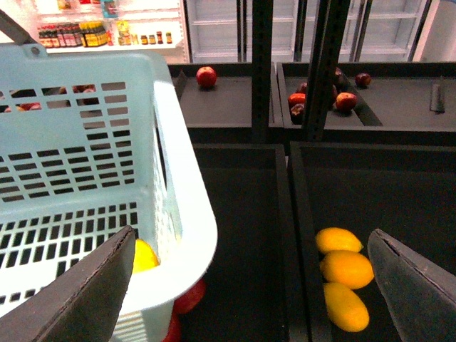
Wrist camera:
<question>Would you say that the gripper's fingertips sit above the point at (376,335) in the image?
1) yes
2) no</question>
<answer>1</answer>
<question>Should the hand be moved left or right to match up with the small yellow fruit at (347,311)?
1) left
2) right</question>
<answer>2</answer>
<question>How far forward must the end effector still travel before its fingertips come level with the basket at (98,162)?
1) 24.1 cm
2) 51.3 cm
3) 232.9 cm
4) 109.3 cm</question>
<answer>1</answer>
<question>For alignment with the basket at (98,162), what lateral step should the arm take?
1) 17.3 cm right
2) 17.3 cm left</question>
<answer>2</answer>
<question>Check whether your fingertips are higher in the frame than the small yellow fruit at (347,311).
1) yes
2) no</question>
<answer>1</answer>
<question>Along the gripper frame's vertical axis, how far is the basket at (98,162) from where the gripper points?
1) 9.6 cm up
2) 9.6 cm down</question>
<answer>2</answer>
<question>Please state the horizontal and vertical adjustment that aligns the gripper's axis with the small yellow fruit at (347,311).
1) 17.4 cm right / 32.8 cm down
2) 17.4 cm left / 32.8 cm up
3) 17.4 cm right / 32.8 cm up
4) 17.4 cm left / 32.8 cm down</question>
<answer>1</answer>
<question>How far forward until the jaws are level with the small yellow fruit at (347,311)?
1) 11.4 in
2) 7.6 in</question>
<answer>2</answer>
